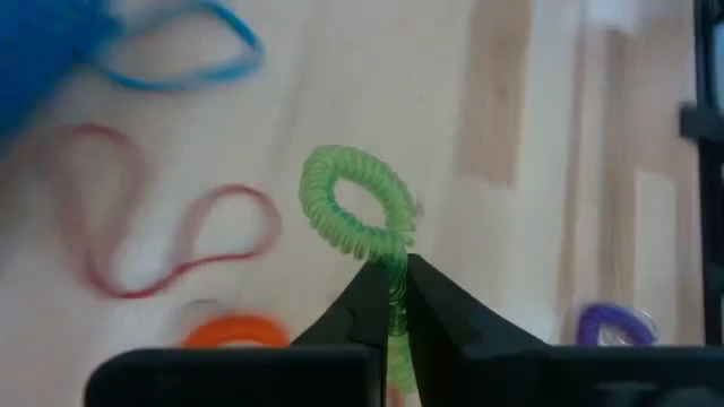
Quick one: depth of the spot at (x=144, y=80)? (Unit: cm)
roughly 16.6 cm
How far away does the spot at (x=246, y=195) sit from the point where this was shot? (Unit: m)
roughly 0.168 m
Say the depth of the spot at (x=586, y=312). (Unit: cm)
roughly 20.2 cm
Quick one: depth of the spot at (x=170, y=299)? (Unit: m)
roughly 0.152 m
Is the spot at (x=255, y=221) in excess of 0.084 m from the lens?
yes
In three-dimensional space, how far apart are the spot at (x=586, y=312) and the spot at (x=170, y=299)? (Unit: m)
roughly 0.212 m
